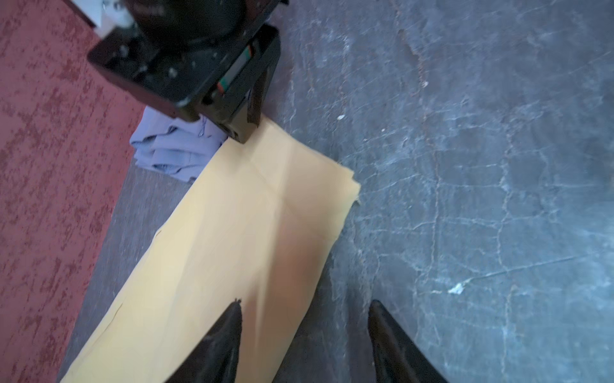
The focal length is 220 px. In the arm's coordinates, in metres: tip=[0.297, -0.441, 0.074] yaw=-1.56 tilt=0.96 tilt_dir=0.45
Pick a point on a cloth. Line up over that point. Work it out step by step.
Cloth: at (246, 238)
Where the gripper would land: (352, 300)
Error right in the image ≈ -0.088 m
Error up in the image ≈ 0.044 m
Image right, in the arm's axes = (cos(yaw), sin(yaw)) = (cos(-1.56), sin(-1.56)) = (0.011, -1.000)
Image up, in the arm's axes = (-sin(yaw), cos(yaw)) = (1.000, 0.011)
Move = error right × image right + error up × image up = -0.088 × (0.011, -1.000) + 0.044 × (1.000, 0.011) = (0.043, 0.088) m
Target = tip + move = (0.297, -0.441) + (0.043, 0.088) = (0.340, -0.353) m
Length of the move = √(0.043² + 0.088²) = 0.098 m
Lined up already (within 0.02 m)? 0.098 ≥ 0.02, so no
